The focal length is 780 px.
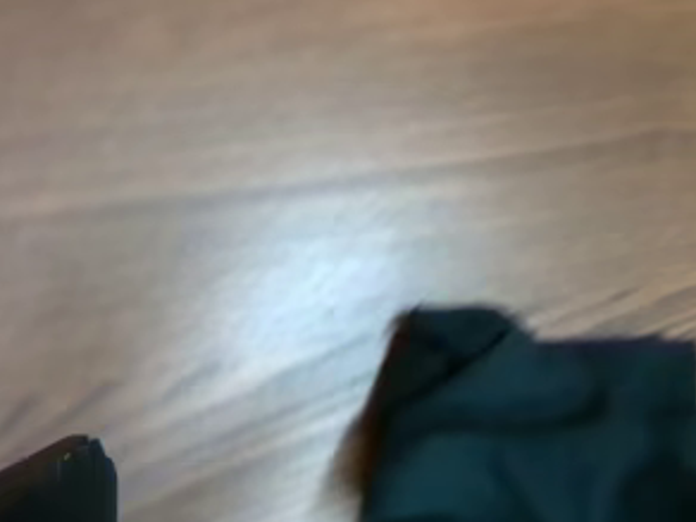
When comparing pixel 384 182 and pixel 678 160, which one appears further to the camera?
pixel 678 160

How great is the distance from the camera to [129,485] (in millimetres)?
412

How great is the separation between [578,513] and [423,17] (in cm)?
30.8

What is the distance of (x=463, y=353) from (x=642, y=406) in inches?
4.66

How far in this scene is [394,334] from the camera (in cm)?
44.4

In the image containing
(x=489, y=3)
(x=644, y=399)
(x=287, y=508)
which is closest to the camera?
(x=287, y=508)

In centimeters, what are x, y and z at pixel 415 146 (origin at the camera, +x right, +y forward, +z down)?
(4.2, 46.4, -6.9)

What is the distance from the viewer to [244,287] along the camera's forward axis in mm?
435

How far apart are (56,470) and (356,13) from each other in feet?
1.370

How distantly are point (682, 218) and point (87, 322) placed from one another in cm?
36.2

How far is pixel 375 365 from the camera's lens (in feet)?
1.443

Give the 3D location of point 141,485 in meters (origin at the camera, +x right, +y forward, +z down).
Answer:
(-0.098, 0.413, 0.109)

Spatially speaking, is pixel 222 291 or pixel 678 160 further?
pixel 678 160

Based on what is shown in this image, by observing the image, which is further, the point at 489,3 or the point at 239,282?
the point at 489,3

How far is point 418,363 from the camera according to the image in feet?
1.439

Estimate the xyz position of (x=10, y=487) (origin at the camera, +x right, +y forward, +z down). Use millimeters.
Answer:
(-33, 85, 22)

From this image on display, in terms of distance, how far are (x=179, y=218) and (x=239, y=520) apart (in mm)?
159

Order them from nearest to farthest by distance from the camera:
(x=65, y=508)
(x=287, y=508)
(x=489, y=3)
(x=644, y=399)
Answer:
(x=65, y=508) < (x=287, y=508) < (x=644, y=399) < (x=489, y=3)

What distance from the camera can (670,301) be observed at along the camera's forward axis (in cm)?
47.8

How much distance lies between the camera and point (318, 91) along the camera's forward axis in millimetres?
458

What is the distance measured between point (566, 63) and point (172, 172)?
255 millimetres

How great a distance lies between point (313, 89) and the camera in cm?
45.8

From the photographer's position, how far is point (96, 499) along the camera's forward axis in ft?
0.332
